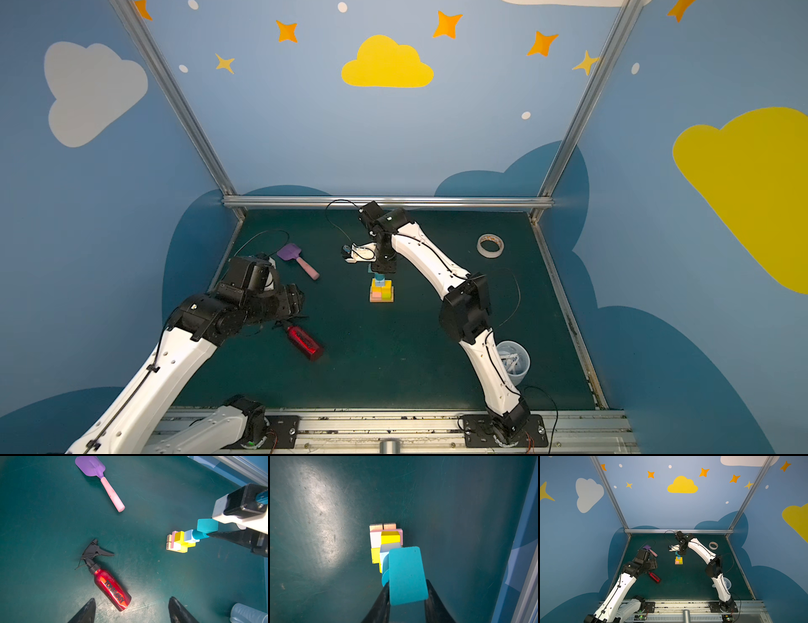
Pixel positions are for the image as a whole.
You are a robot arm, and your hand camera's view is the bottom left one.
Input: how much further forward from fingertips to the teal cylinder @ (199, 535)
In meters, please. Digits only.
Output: 0.179
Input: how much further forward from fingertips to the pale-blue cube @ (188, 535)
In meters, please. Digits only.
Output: 0.205
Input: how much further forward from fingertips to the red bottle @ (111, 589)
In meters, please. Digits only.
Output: 0.111
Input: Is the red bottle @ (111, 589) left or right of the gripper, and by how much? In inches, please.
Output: left by 1.9
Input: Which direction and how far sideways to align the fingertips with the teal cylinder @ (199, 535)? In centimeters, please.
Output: right by 18.6
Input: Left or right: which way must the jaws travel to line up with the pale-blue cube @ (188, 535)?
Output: right
